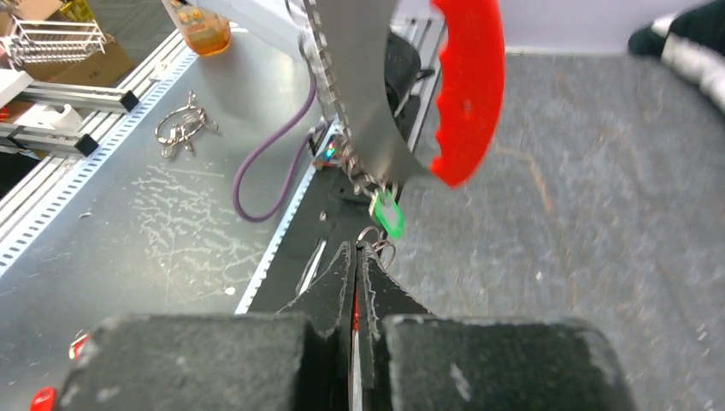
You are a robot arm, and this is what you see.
> What's the range from the camera to the spot at (668, 348)? Use a full sentence.
The spot at (668, 348) has a depth from the camera of 0.310m.
> How far is the spot at (653, 217) from the spot at (319, 259)? Use a full sentence.
The distance of the spot at (653, 217) from the spot at (319, 259) is about 0.354m.
> Find the depth of the spot at (319, 259). Use a full sentence.
From the lens, the spot at (319, 259) is about 0.410m away.
> Give the depth of the spot at (653, 217) relative to the camera. Use a full sentence.
Along the camera's viewing axis, the spot at (653, 217) is 0.380m out.
> From the camera, how far is the spot at (349, 253)? Use a full sentence.
The spot at (349, 253) appears at a camera distance of 0.129m.
> Camera distance of the spot at (219, 112)? Use a full sentence.
The picture puts the spot at (219, 112) at a depth of 0.596m.
> Depth of the spot at (247, 62) from the viewer? Use a full sentence.
By my estimate, the spot at (247, 62) is 0.668m from the camera.
> Distance, the spot at (55, 211) to the spot at (247, 62)? Use a full sentence.
The distance separating the spot at (55, 211) and the spot at (247, 62) is roughly 0.382m.
